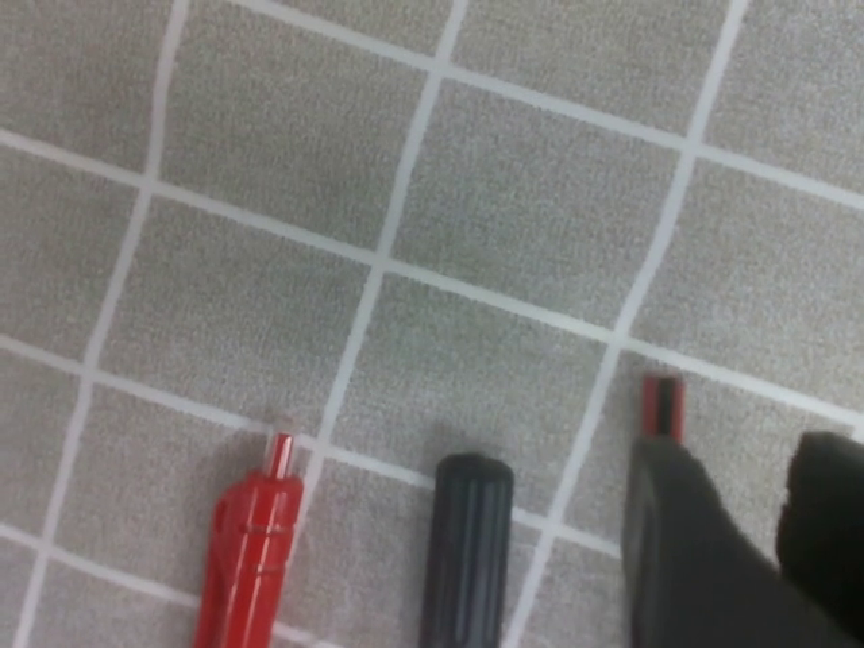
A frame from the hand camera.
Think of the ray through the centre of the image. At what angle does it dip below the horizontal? 83°
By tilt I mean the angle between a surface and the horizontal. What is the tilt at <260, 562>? 25°
